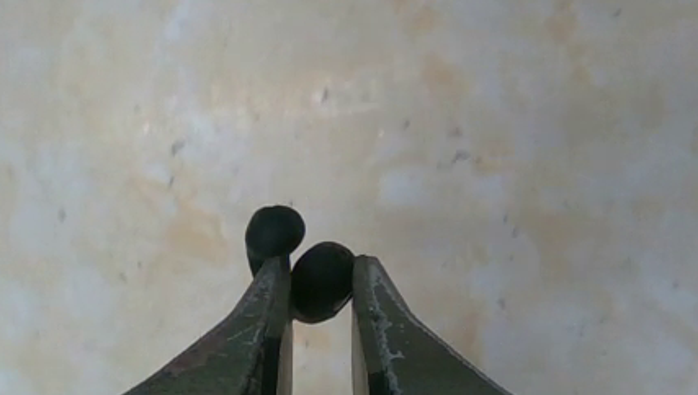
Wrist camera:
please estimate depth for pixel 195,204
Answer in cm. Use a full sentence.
Along the camera's viewing axis, pixel 195,204 is 22.5 centimetres out.
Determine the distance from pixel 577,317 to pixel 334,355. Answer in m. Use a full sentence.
A string stretched from pixel 577,317 to pixel 334,355 would measure 0.076 metres.
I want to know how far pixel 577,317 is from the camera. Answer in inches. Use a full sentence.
The distance between the lens and pixel 577,317 is 8.5 inches.
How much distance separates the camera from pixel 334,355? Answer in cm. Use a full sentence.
From the viewpoint of this photo, pixel 334,355 is 22.5 centimetres away.
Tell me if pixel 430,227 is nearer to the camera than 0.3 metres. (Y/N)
Y
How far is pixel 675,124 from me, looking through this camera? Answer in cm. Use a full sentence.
The camera is separated from pixel 675,124 by 20.6 centimetres.
